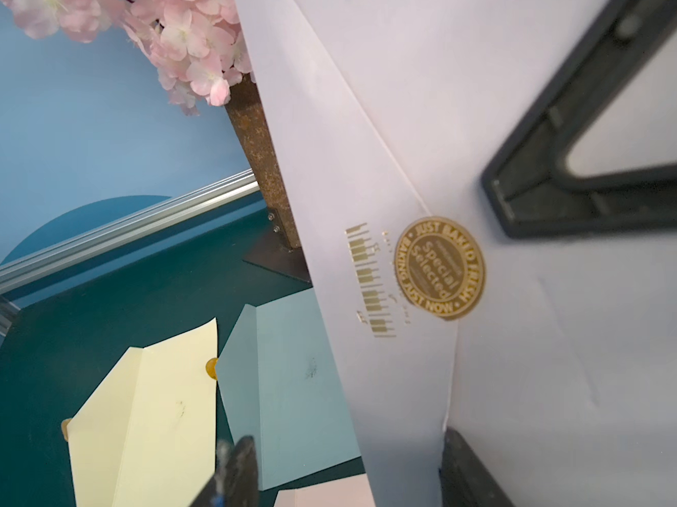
Question: Should someone behind the camera, looking the same way, grab the envelope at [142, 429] with their left or right hand if they want to reach across their body?
Answer: right

Question: From the point of view of a person staring straight into this camera, is the envelope toward their left or right?
Answer: right

Question: Suppose the envelope were placed in the gold seal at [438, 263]'s spot. Would it appear smaller in the camera image than it does now?
Answer: no

Question: If a gradient fades the image to black at its bottom edge, which of the gold seal or the envelope would be dimmed more?
Answer: the envelope

Question: Consider two claims. First: the gold seal is farther from the lens than the envelope. Second: the envelope is farther from the lens than the gold seal. Which one is correct, the second claim or the first claim?
Answer: the second claim

